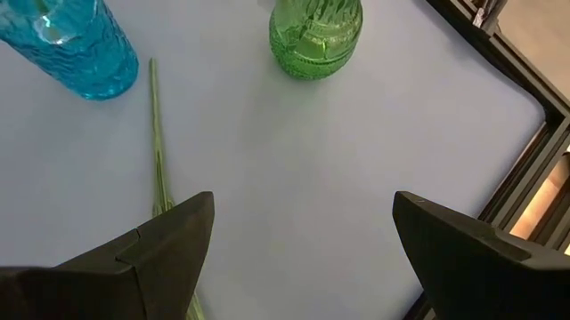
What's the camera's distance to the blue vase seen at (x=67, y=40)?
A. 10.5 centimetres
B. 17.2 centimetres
B
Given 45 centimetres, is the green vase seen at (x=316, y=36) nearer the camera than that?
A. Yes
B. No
A
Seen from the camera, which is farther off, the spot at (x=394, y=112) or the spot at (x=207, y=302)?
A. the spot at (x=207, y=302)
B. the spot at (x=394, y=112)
B
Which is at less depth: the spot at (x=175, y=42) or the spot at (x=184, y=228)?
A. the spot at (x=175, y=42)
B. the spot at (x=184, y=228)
B
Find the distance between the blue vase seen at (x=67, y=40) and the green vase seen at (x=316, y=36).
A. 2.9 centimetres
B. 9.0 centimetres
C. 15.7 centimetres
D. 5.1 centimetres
C
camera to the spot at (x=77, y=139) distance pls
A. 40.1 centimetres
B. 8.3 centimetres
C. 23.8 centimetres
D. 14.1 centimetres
C
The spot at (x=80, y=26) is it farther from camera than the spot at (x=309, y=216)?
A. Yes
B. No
B
